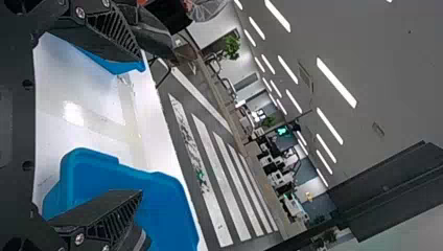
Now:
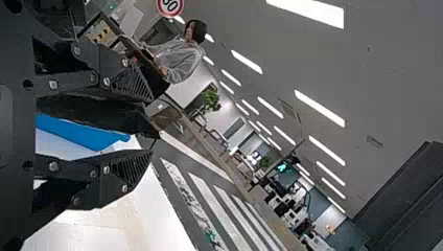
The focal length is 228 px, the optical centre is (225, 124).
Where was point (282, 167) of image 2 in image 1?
[282, 131]
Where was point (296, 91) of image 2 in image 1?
[318, 59]
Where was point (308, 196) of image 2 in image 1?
[299, 163]
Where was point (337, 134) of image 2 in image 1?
[345, 113]
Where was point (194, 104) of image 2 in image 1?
[213, 47]
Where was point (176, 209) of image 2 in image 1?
[174, 144]
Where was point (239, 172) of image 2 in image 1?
[240, 125]
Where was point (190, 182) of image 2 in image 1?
[192, 123]
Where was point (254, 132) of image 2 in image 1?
[265, 90]
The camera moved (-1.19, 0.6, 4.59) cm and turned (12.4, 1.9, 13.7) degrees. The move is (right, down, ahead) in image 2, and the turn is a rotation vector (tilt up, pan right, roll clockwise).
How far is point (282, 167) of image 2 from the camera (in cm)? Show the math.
In image 1: (282, 131)
Lens distortion: small
Without the rotation = (282, 131) rotated by (-12.4, -1.9, -13.7) degrees = (281, 168)
Shift in x = 281 - 282 = -1 px, too small to triangulate
Depth by eye ≈ 713.3 cm
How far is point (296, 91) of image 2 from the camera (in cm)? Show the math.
In image 1: (318, 59)
Lens distortion: small
Without the rotation = (318, 59) rotated by (-12.4, -1.9, -13.7) degrees = (294, 92)
Shift in x = 294 - 296 = -2 px, too small to triangulate
Depth by eye ≈ 470.4 cm
